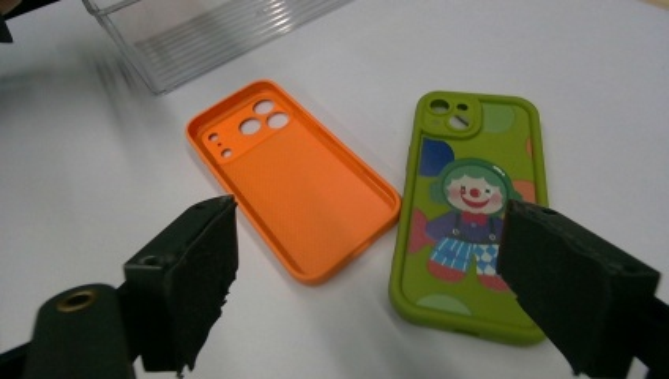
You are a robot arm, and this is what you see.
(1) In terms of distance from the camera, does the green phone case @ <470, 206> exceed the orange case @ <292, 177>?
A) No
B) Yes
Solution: A) No
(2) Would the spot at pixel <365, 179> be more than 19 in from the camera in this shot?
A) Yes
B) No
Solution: B) No
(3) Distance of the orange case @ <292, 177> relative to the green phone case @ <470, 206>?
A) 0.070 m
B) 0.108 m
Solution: B) 0.108 m
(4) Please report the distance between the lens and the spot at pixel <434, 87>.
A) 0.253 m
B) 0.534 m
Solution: A) 0.253 m
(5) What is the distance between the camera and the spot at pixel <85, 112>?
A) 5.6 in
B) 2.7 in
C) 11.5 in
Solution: C) 11.5 in
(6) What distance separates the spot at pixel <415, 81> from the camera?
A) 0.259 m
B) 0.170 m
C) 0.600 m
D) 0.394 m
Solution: A) 0.259 m
